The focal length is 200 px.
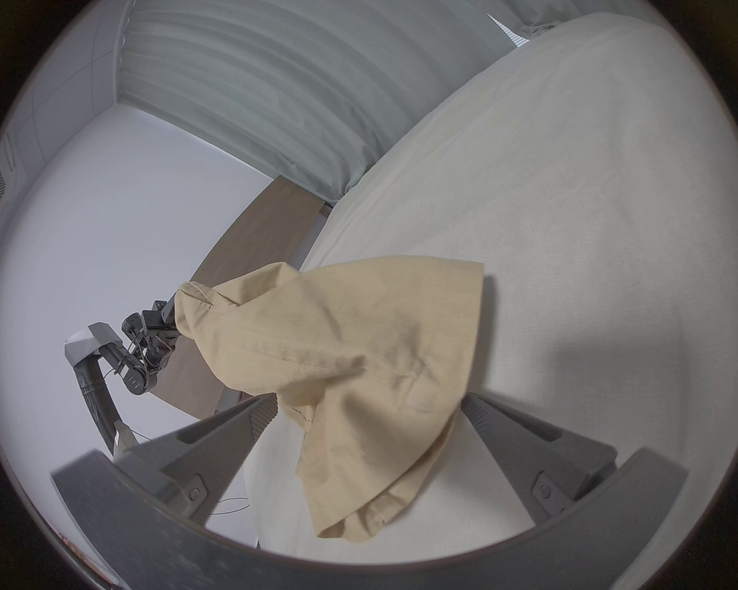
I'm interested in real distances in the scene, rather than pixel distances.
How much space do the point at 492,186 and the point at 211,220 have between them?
4.463ft

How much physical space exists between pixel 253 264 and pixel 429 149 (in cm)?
98.5

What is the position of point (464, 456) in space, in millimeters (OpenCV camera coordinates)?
(50, 83, 80)

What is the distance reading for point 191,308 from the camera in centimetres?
19.8

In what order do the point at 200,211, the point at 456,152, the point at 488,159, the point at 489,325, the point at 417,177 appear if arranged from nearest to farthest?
the point at 489,325 < the point at 488,159 < the point at 456,152 < the point at 417,177 < the point at 200,211

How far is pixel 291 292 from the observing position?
0.466 ft

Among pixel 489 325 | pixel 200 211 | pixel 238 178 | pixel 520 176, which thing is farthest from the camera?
pixel 238 178

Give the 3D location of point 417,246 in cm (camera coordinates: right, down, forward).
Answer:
(5.5, -5.5, 21.6)

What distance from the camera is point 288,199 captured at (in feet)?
3.93

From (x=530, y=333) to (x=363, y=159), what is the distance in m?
1.25

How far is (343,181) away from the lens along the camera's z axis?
1.20 metres

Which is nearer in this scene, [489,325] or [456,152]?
[489,325]

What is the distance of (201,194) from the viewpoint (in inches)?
36.92

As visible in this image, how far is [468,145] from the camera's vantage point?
23.3cm

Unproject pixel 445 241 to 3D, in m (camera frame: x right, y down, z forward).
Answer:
(0.074, -0.052, 0.179)

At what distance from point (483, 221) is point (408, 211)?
0.516 feet

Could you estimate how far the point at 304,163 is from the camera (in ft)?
3.70

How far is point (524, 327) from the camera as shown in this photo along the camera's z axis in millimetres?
88

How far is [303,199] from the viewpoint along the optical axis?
1.26 m

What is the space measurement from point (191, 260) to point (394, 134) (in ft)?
4.19

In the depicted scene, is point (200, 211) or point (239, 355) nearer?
point (239, 355)

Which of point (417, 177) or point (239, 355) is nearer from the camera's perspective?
point (239, 355)

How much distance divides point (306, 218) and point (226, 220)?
1.665 ft
